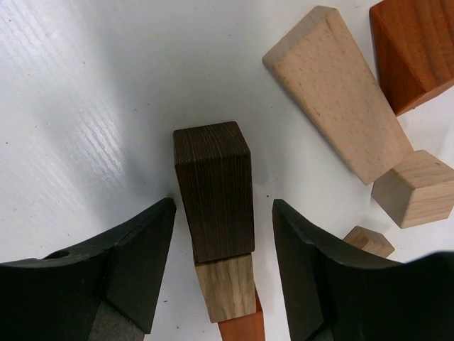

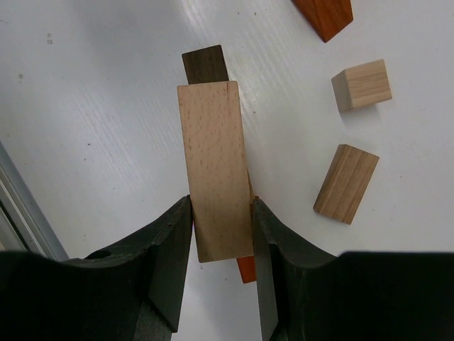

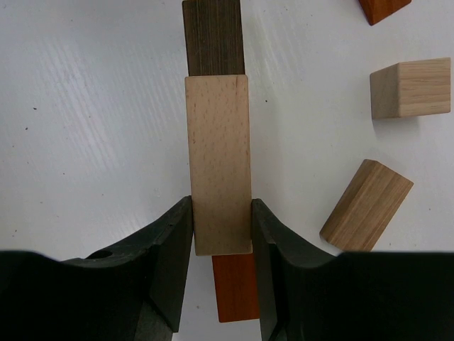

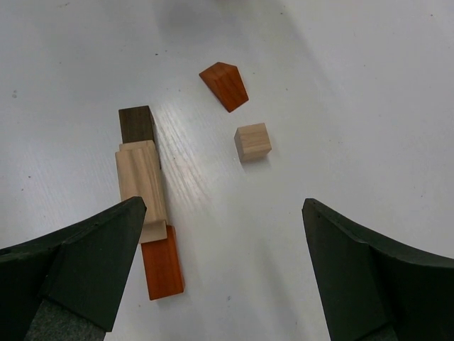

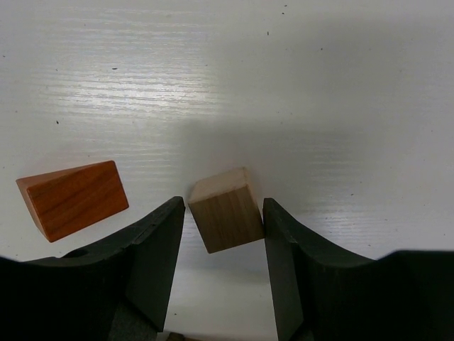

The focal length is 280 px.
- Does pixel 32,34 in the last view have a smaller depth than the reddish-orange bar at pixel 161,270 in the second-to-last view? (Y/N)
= Y
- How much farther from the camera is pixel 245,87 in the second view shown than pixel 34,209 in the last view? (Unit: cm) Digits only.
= 10.0
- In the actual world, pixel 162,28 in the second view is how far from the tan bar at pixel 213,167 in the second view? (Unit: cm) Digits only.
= 15.3
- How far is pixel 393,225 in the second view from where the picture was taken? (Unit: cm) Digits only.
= 23.8
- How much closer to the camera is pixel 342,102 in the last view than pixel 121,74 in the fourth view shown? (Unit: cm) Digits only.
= 16.5
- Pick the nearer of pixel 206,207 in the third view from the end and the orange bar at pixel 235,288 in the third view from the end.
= pixel 206,207 in the third view from the end
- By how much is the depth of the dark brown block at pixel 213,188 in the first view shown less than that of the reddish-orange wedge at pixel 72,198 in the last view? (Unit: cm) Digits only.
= 2.9
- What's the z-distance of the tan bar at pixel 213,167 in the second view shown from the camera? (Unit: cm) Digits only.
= 13.7
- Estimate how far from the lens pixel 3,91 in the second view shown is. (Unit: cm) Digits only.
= 23.5
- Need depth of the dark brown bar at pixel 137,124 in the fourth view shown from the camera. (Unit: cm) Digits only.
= 26.9
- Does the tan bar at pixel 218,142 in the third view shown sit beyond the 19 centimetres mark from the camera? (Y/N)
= N
